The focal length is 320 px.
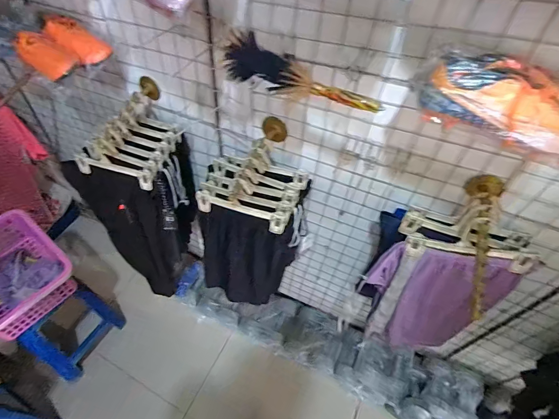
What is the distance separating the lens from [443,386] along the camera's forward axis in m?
1.267

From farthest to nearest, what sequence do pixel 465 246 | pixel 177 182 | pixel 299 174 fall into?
1. pixel 177 182
2. pixel 299 174
3. pixel 465 246

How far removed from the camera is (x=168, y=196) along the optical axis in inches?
38.27

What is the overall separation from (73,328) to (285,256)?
3.589 feet

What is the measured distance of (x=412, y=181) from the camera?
0.809 m

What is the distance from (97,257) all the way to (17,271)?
56.8 cm

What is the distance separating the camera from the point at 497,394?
48.95 inches

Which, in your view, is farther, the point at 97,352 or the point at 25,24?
the point at 97,352

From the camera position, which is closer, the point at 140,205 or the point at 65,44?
the point at 65,44

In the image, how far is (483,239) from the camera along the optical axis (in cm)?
68.2

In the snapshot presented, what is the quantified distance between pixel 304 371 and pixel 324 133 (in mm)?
1006

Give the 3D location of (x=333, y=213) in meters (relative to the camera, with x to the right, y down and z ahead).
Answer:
(0.161, 0.013, 1.019)

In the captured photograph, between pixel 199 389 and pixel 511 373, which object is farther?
pixel 199 389

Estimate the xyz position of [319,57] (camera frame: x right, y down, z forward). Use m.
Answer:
(0.079, -0.314, 0.679)

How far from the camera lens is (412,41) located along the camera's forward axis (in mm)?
607

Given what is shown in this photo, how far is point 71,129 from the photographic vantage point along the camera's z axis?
1.307 meters

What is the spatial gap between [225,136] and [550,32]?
2.348ft

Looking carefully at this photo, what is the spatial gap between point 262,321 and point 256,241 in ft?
2.292

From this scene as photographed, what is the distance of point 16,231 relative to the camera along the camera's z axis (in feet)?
3.784

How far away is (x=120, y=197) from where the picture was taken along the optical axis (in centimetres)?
99.9

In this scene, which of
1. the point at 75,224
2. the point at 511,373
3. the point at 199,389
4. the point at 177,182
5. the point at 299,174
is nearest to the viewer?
the point at 299,174

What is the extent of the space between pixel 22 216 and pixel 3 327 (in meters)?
0.428

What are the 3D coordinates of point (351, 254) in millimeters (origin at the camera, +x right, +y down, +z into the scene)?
(238, 153, 1118)
